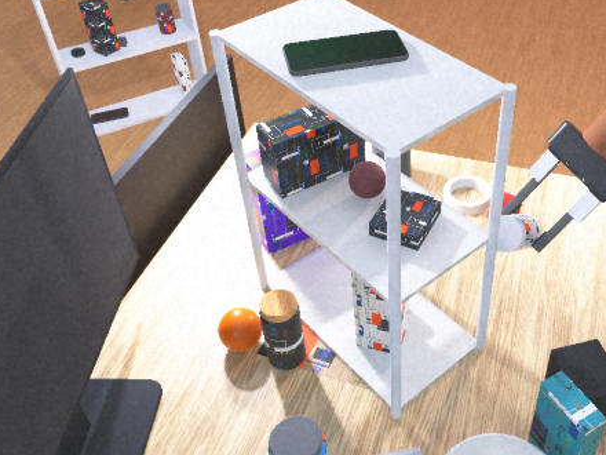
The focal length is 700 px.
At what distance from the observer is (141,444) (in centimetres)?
109.5

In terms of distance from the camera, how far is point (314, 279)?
129.5 centimetres

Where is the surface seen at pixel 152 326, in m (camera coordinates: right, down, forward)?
(-0.255, 0.168, 1.269)

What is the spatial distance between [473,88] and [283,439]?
497 mm

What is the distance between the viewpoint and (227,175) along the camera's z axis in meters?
1.55

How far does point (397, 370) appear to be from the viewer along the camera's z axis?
1.00 metres

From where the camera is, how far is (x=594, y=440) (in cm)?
88.6

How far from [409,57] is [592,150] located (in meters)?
0.32

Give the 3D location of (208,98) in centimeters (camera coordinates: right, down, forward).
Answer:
(-19.8, -27.6, 152.9)

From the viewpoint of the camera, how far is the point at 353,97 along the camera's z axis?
0.82m

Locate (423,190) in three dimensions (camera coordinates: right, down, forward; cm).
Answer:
(18.5, -5.6, 106.5)

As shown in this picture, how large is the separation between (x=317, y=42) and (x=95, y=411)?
0.66 meters

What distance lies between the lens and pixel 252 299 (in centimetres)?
128.7

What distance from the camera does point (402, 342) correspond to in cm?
117.2

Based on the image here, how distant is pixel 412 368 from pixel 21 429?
0.56m

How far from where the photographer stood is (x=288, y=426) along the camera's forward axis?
3.039 ft
